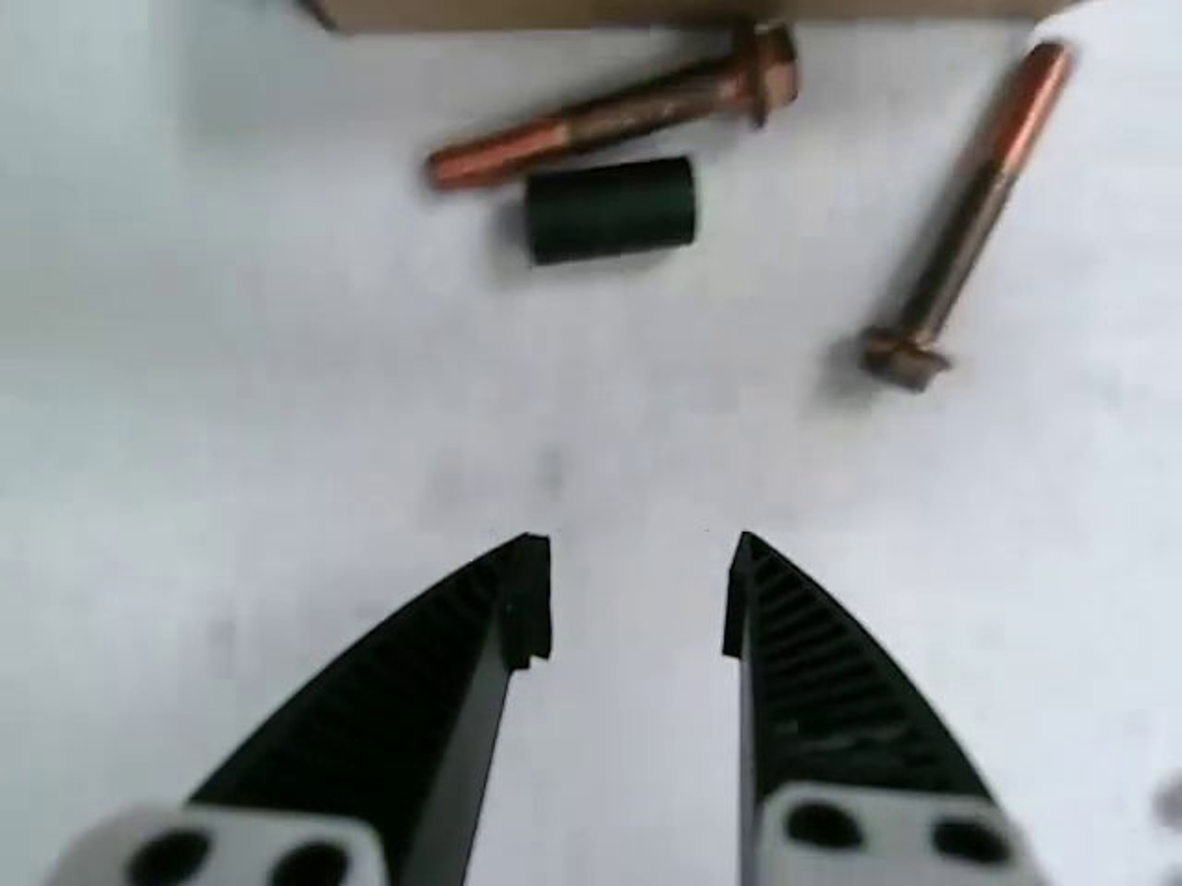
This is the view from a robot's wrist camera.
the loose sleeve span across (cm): 1.8
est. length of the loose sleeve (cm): 3.6
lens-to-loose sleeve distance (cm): 17.2
